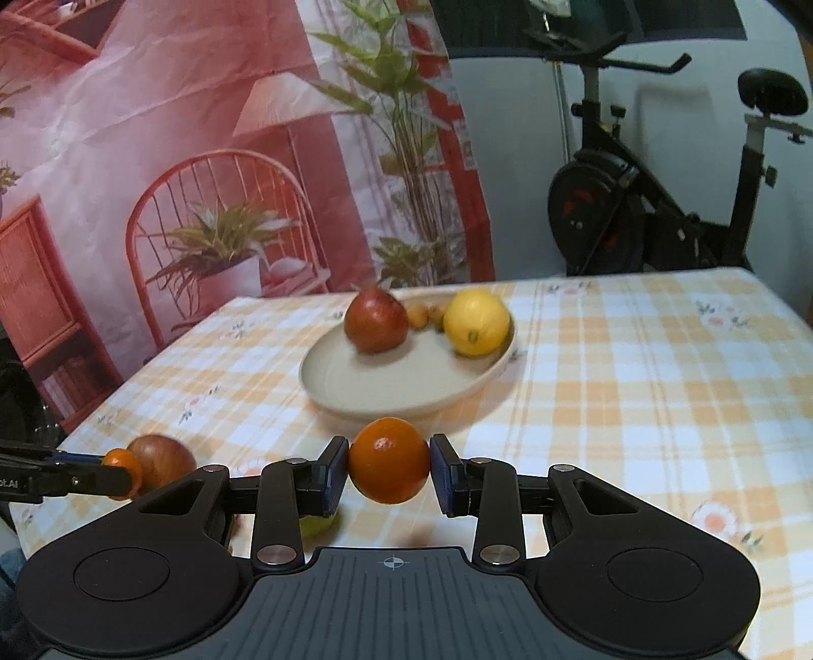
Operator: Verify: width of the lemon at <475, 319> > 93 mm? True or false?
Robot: False.
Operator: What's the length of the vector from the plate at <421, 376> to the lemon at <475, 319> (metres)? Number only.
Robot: 0.068
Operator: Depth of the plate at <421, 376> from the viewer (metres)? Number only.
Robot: 0.323
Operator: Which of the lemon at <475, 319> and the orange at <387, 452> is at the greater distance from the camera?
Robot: lemon
